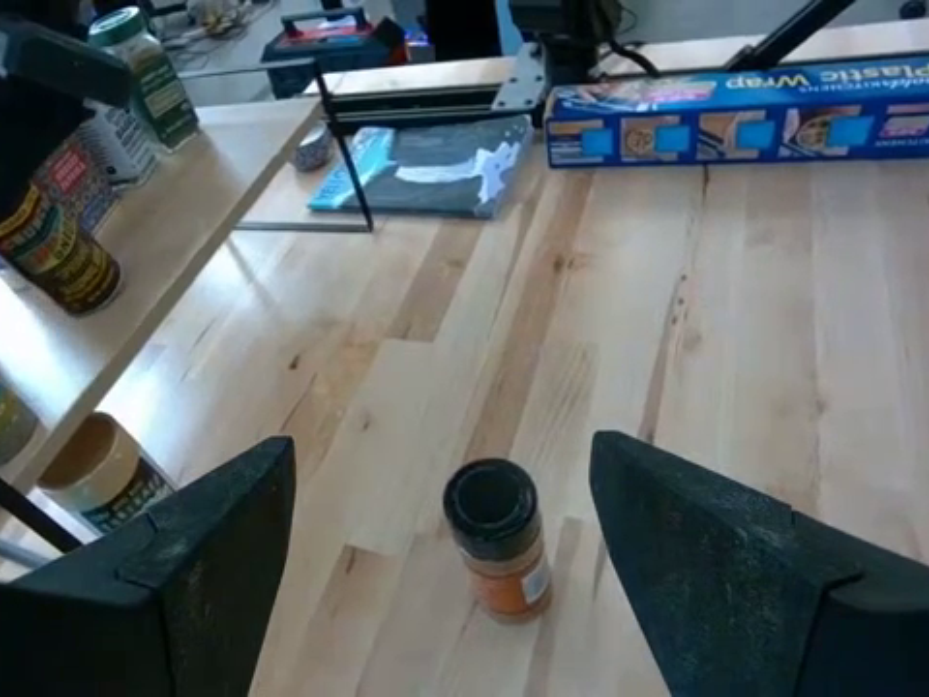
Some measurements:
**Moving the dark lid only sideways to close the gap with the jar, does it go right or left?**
left

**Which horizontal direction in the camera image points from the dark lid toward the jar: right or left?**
left

